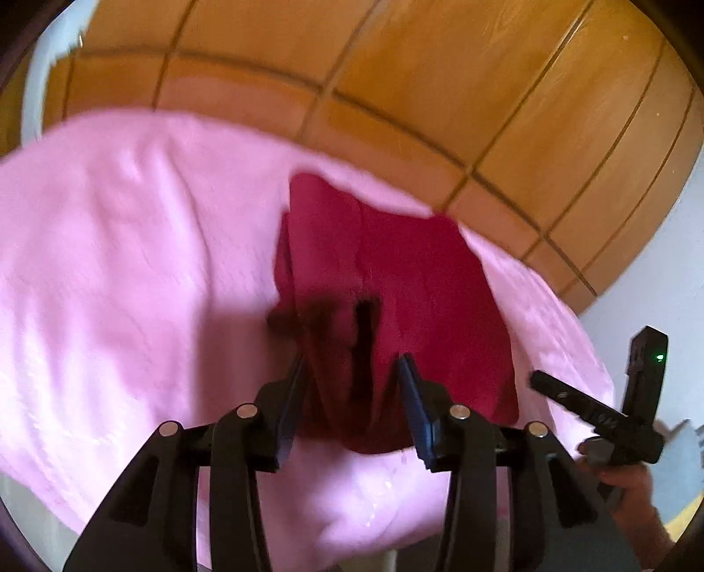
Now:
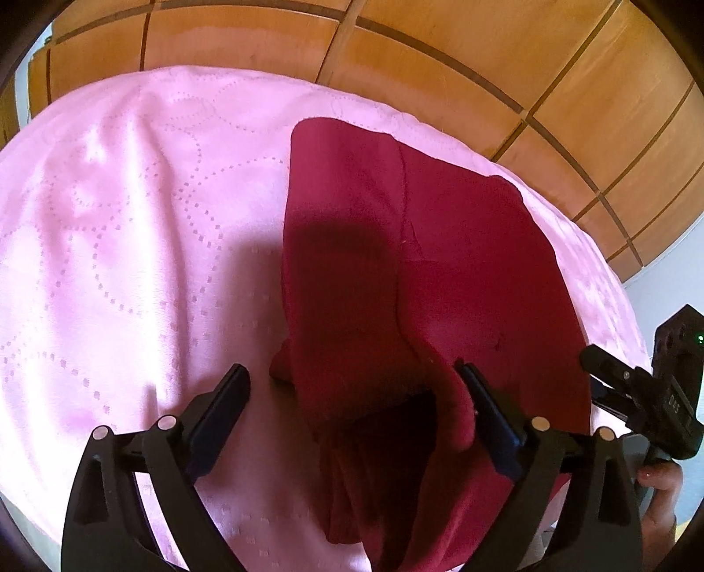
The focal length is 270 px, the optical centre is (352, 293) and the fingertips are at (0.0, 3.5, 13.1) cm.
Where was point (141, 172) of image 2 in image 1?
[173, 192]
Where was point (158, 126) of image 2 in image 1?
[178, 161]
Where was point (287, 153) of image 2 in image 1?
[276, 198]
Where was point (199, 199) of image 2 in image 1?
[213, 217]
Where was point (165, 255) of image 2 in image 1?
[195, 246]
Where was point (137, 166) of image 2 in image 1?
[169, 187]
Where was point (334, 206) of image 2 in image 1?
[317, 239]
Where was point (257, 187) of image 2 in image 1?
[254, 218]
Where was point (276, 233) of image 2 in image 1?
[269, 246]
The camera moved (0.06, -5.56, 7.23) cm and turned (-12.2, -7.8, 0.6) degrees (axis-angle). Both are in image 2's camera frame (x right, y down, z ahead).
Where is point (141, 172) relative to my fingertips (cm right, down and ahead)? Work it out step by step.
In image 1: (173, 192)
Lens distortion: too large to triangulate
Depth by eye ≈ 12.8 cm
Right of the camera ≈ -14.4 cm
Down from the camera ≈ -8.3 cm
Offset = (right, down, depth) - fingertips = (-14.4, -8.3, 12.8) - (0.0, 3.5, 13.1) = (-14.4, -11.8, -0.3) cm
Would closing now pinch that exact spot? no
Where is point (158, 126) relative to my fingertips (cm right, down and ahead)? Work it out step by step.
In image 1: (178, 161)
Lens distortion: too large to triangulate
Depth by eye ≈ 16.5 cm
Right of the camera ≈ -18.1 cm
Down from the camera ≈ -15.6 cm
Offset = (right, down, depth) - fingertips = (-18.1, -15.6, 16.5) - (0.0, 3.5, 13.1) = (-18.1, -19.1, 3.4) cm
Would closing now pinch that exact spot? no
